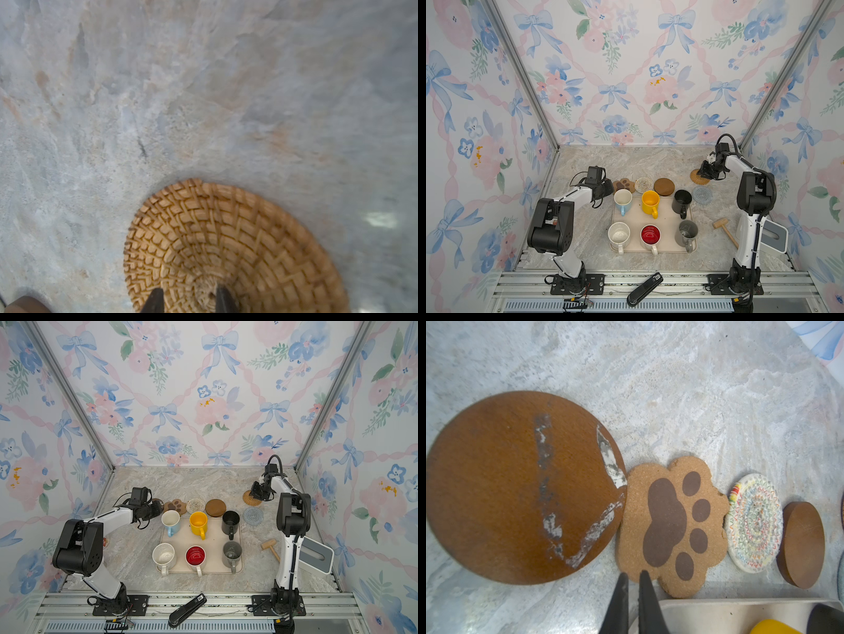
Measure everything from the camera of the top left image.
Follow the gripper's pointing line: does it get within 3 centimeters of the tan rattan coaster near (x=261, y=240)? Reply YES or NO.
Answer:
NO.
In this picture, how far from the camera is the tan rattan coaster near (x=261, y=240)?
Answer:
8.0 centimeters.
